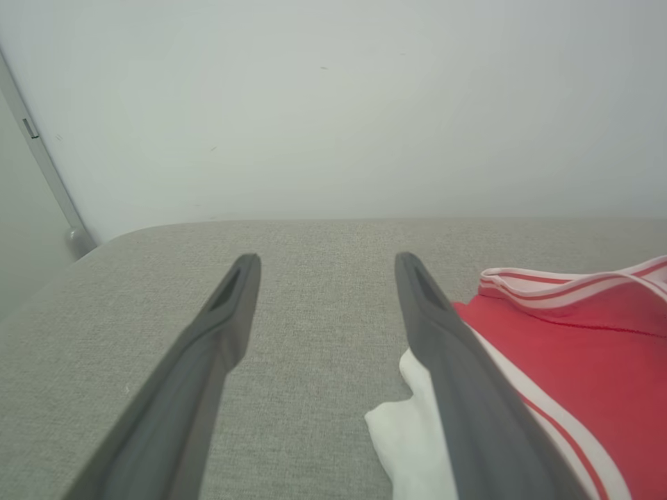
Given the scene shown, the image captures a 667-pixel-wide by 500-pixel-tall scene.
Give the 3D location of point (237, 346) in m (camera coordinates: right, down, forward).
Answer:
(-0.023, 0.023, 0.083)

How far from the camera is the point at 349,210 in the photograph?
0.632 meters

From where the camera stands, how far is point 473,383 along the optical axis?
2.59 inches

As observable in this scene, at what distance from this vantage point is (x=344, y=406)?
206mm

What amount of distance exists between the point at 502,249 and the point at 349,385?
0.216 meters

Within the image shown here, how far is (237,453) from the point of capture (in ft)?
0.618

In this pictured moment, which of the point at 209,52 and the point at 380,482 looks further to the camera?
the point at 209,52

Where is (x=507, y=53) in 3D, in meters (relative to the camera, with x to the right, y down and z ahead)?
(0.250, -0.283, 0.468)

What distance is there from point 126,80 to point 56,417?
54.5 cm

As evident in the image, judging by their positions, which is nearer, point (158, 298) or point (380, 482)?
point (380, 482)

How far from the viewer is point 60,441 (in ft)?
0.665

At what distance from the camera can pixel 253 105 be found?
0.553m

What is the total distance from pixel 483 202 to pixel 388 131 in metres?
0.211

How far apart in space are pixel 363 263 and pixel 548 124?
0.412 metres

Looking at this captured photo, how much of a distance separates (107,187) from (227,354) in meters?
0.751

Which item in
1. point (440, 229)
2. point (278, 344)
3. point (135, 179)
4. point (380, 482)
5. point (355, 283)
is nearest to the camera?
point (380, 482)

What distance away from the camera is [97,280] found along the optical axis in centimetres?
35.4

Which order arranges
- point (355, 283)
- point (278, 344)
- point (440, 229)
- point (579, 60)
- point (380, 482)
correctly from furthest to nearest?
1. point (579, 60)
2. point (440, 229)
3. point (355, 283)
4. point (278, 344)
5. point (380, 482)

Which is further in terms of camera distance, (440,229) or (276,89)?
(276,89)

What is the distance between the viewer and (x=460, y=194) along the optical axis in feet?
1.929

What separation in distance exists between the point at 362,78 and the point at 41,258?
0.688 m

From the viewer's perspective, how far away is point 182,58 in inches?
20.71

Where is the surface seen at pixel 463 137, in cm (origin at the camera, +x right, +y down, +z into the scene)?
(20.8, -18.3, 53.8)
